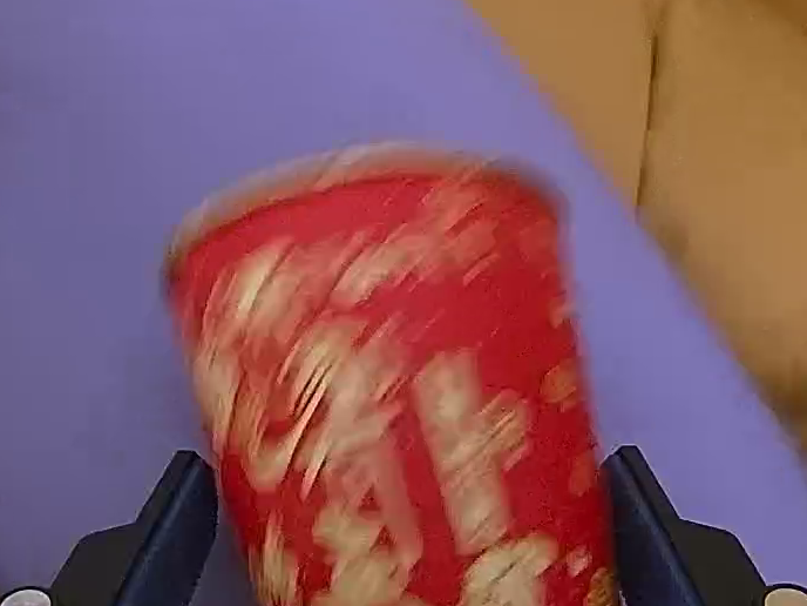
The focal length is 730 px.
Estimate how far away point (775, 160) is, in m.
0.30
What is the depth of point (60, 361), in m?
0.14
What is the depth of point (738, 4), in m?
0.43
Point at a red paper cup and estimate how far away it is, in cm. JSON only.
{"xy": [407, 457], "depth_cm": 8.5}
